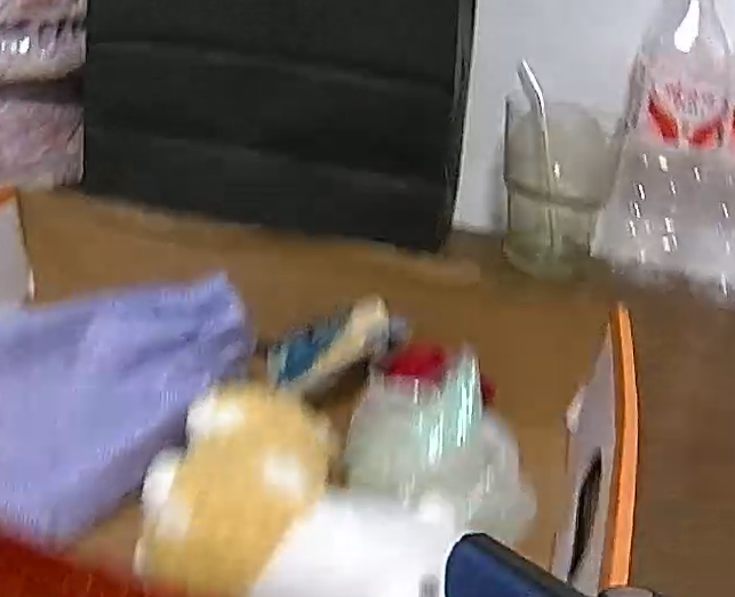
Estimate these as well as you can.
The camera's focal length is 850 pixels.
Given the yellow plush at (239,486) and the orange-edged cardboard box at (622,384), the farther one from the lens is the orange-edged cardboard box.
From where the picture was taken, the spot at (672,457) is about 0.41 m away.
The range from the camera to the black paper bag at (279,7) is 0.51 m.
As the crow flies, the blue packet at (330,344) to the black paper bag at (279,7) is 0.24 m.
Between the blue packet at (330,344) and the purple cloth pouch at (79,395), the one that comes first in depth is the purple cloth pouch.
The estimated distance from the orange-edged cardboard box at (622,384) to the purple cloth pouch at (79,395) is 0.22 m.
The spot at (386,548) appears at a camera distance of 0.26 m.
Out of the spot at (169,6) and the spot at (32,202), closest to the camera is the spot at (32,202).
